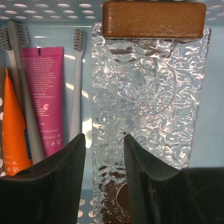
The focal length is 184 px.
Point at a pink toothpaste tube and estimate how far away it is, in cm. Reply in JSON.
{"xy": [47, 93], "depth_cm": 17.9}
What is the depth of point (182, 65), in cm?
12.0
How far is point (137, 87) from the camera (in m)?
0.125
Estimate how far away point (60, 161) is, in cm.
8.8
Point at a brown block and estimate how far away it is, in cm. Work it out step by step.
Position in the image: (153, 19)
Edges: (102, 18), (204, 22)
Size in pixels = √((204 - 102)² + (22 - 18)²) = 102 px
Actual size ≈ 5.9 cm
Depth = focal length × actual size / size in pixels = 184 × 5.9 / 102 = 10.6 cm
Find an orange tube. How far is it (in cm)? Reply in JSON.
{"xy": [13, 126], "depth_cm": 16.6}
